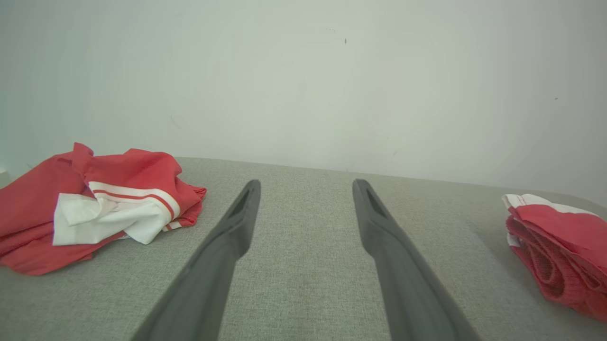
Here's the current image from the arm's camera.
Ranking the surface at column 377, row 96 and the surface at column 283, row 200 by depth, the farther comes out as the surface at column 377, row 96.
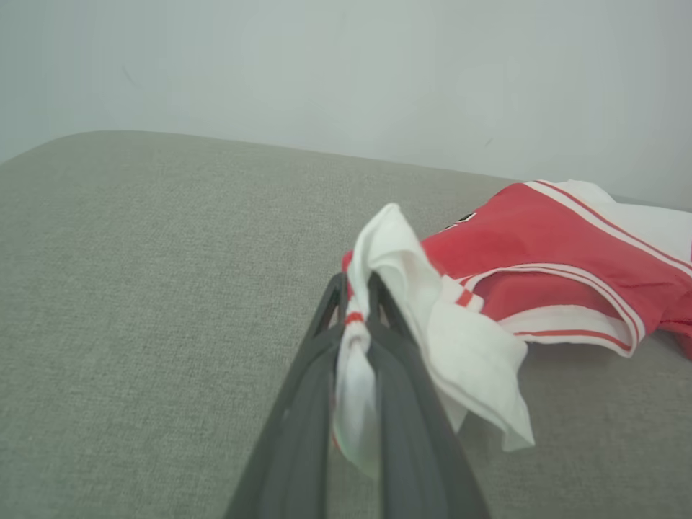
Ranking the surface at column 250, row 134 and the surface at column 582, row 306 by depth, the farther comes out as the surface at column 250, row 134.
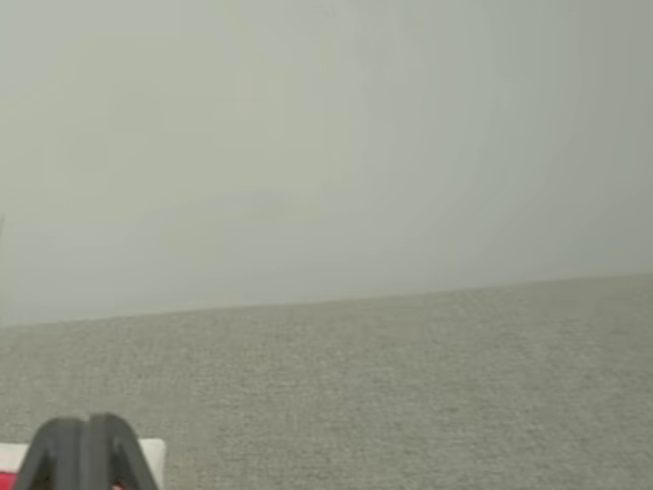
Ranking the surface at column 580, row 362 and the surface at column 279, row 461 by depth, the farther comes out as the surface at column 580, row 362.
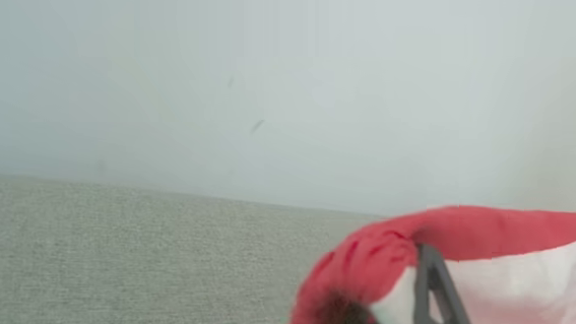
Ranking the surface at column 498, row 186 and the surface at column 336, row 60 by depth, the farther comes out as the surface at column 498, row 186.
